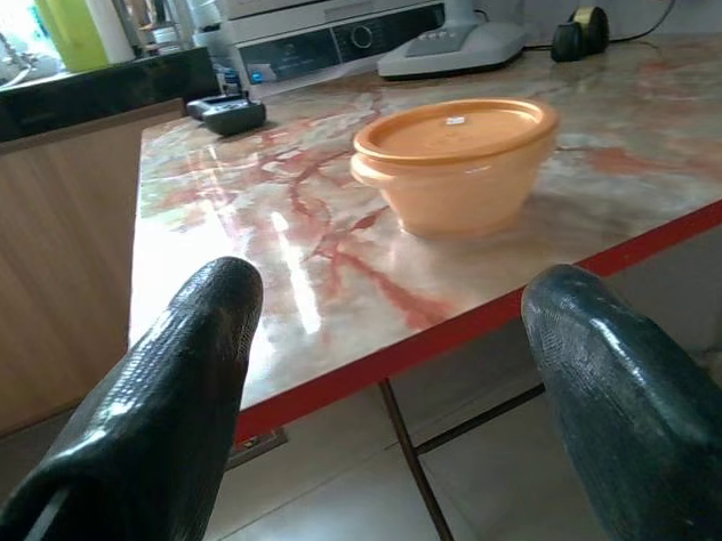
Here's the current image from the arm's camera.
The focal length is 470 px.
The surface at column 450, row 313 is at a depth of 23 cm.
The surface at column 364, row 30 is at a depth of 103 cm.
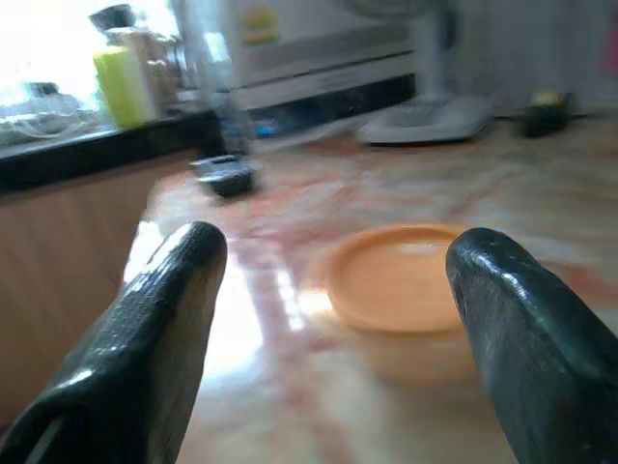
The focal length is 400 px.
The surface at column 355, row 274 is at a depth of 28 cm.
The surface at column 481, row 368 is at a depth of 9 cm.
